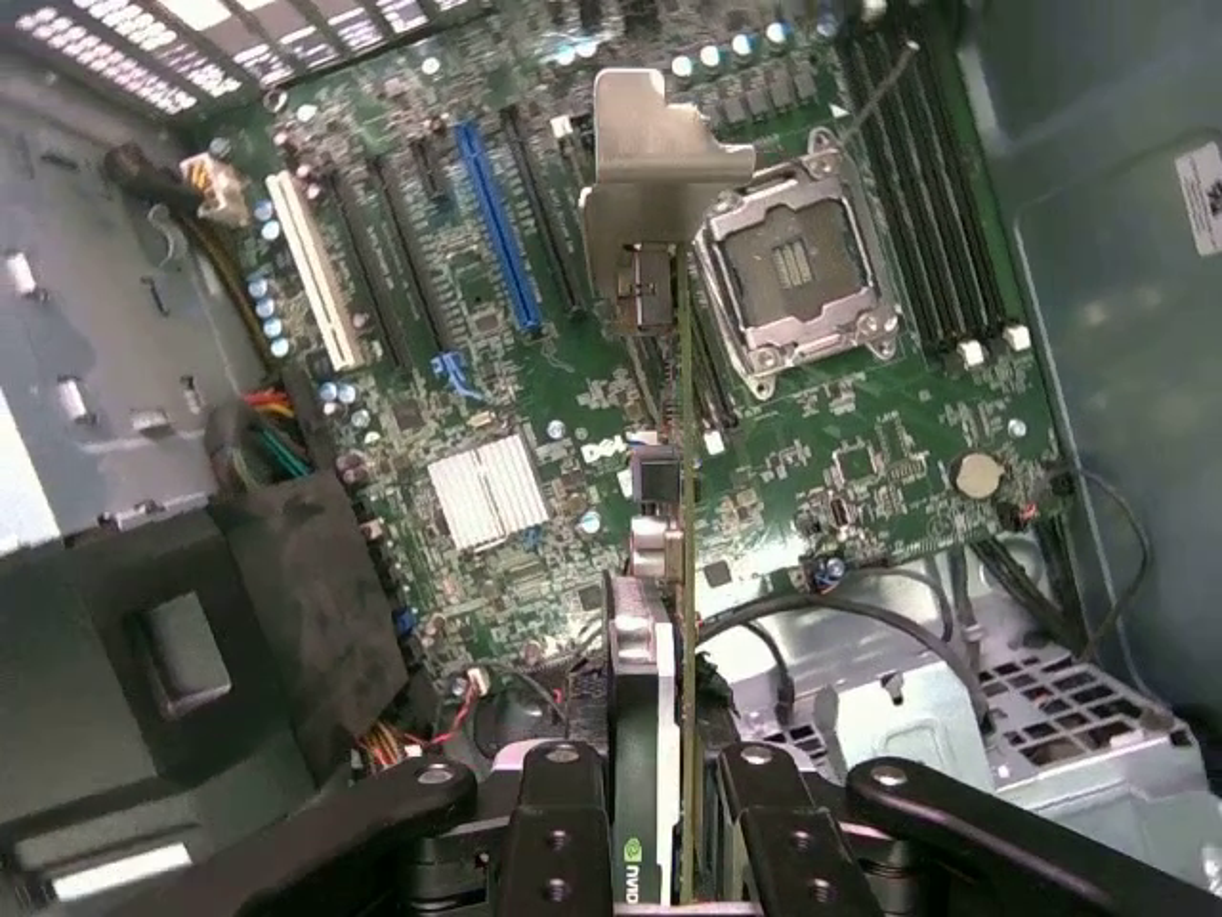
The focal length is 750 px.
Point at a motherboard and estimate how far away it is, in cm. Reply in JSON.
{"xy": [875, 419], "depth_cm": 33.3}
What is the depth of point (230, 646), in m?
0.23
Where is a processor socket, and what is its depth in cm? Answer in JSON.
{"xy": [791, 258], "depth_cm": 32.4}
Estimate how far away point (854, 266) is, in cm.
32.4
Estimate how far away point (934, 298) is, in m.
0.33
